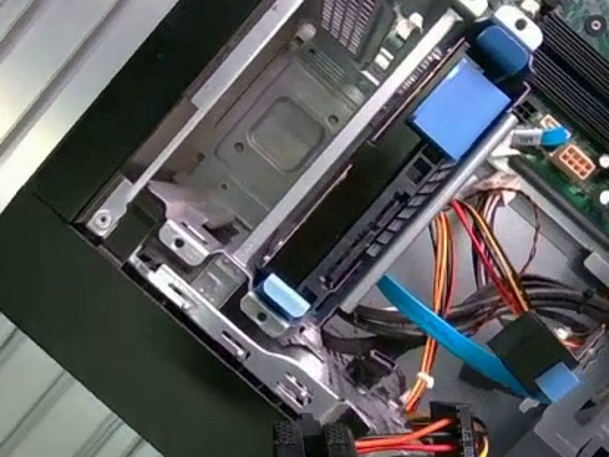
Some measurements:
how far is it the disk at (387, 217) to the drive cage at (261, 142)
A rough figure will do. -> 0.16 m
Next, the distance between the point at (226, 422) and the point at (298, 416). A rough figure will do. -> 0.02 m
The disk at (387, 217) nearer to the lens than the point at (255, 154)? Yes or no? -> yes
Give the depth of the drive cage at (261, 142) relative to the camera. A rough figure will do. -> 0.34 m
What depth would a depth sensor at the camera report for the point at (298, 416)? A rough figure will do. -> 0.18 m
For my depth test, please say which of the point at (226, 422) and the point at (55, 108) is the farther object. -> the point at (55, 108)
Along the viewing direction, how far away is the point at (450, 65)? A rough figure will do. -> 0.19 m
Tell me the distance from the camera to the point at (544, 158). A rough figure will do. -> 0.33 m
